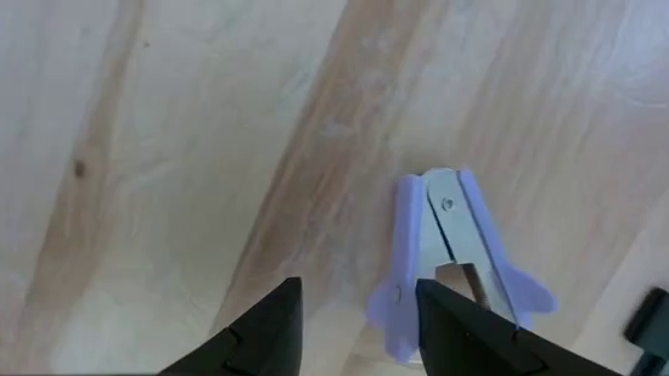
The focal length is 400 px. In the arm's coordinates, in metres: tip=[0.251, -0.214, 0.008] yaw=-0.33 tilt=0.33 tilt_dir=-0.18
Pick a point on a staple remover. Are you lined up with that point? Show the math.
Staple remover: pixel (451, 257)
Going straight down, the gripper lands at: (343, 277)
Gap right in the image ≈ 0.028 m
Gap up in the image ≈ 0.008 m
Image right, in the arm's axes = (cos(yaw), sin(yaw)) = (cos(-0.33), sin(-0.33)) = (0.946, -0.324)
Image up, in the arm's axes = (-sin(yaw), cos(yaw)) = (0.324, 0.946)
Move = gap right · image right + gap up · image up = 0.028 · (0.946, -0.324) + 0.008 · (0.324, 0.946) = (0.029, -0.002) m
New position = tip + move = (0.251, -0.214) + (0.029, -0.002) = (0.280, -0.216) m
Length of the move = √(0.029² + (-0.002)²) = 0.029 m
Lined up (within 0.02 m)? 0.029 ≥ 0.02, so no
